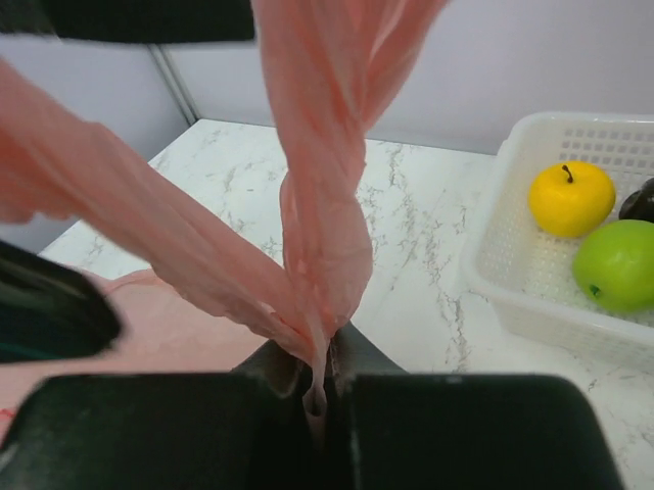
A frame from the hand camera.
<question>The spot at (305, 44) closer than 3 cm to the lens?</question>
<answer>Nope.</answer>
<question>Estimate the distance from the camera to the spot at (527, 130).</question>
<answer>43.1 cm.</answer>
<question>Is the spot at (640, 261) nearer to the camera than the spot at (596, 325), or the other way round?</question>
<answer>The spot at (596, 325).</answer>
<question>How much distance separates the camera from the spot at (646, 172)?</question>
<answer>41.7 cm.</answer>
